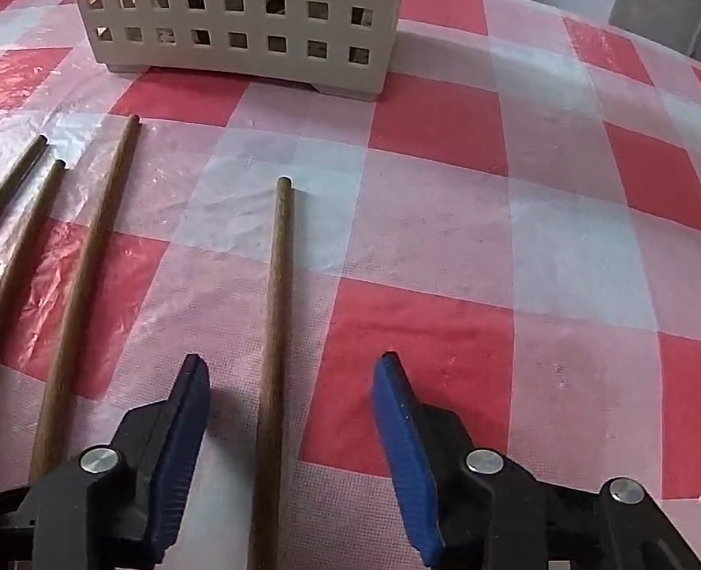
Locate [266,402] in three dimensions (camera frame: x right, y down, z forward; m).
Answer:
(-0.022, 0.031, 0.126)

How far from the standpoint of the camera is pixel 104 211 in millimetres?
150

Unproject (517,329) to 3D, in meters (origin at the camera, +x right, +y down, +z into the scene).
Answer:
(0.052, 0.014, 0.145)

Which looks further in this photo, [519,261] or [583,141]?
[583,141]

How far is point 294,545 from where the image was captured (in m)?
0.107

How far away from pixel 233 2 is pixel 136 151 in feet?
0.232

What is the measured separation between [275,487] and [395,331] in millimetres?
56

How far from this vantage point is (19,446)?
0.357 feet

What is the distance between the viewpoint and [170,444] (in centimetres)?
8.4

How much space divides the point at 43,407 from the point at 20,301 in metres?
0.042

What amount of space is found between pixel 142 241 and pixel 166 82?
0.301 ft

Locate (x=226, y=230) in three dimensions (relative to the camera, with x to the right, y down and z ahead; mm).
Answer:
(-40, -18, 155)

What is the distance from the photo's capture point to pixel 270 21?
168 mm

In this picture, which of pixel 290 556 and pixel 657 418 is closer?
pixel 290 556

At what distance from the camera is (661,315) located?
0.496 feet

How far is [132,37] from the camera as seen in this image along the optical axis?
18.2 cm

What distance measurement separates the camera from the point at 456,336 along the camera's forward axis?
5.59 inches

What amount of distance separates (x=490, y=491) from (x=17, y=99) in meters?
0.253

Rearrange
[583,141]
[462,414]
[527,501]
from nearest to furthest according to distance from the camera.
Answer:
[527,501] < [462,414] < [583,141]

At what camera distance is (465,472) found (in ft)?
0.259

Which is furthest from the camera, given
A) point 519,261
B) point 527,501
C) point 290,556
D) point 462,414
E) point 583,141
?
point 583,141

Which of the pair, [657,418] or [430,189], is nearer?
[657,418]

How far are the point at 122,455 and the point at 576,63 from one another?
28.1 centimetres
